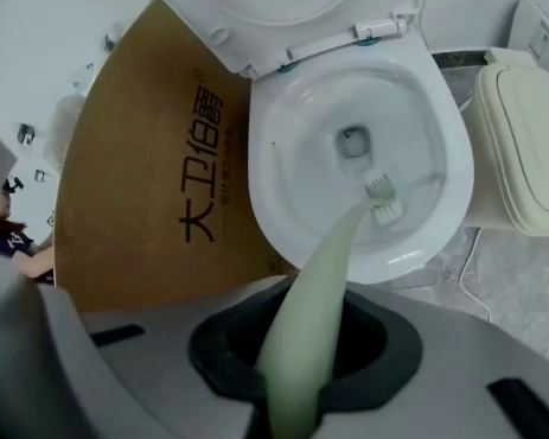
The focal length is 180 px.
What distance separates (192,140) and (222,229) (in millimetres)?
197

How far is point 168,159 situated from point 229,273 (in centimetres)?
26.3

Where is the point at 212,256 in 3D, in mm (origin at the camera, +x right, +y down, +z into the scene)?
(-128, 78, 376)

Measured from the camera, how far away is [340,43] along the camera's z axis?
211 mm

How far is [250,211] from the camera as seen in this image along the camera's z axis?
1.561 feet

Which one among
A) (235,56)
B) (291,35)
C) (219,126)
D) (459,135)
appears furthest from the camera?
(219,126)

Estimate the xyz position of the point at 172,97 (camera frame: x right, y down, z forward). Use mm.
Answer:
(-215, -230, 297)

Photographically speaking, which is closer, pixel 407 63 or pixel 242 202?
pixel 407 63

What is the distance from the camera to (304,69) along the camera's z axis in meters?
0.271

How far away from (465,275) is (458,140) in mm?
640

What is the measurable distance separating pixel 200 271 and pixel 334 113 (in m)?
0.446

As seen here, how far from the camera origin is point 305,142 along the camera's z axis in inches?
15.53

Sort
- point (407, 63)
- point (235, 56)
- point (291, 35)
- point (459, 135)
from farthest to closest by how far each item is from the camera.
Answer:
point (235, 56), point (291, 35), point (407, 63), point (459, 135)

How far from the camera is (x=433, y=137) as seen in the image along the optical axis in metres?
0.182

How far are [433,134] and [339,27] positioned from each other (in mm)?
240

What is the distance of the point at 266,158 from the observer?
0.327 meters

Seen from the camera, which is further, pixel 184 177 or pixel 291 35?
pixel 184 177

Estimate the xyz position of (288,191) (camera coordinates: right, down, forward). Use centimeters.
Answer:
(2.8, -5.6, 35.8)

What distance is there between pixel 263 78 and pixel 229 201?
28.4cm

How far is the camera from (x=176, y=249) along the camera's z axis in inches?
12.34

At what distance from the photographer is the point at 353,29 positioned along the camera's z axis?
17.9 centimetres

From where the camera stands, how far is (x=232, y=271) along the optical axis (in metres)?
0.415

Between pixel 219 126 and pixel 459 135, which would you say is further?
pixel 219 126
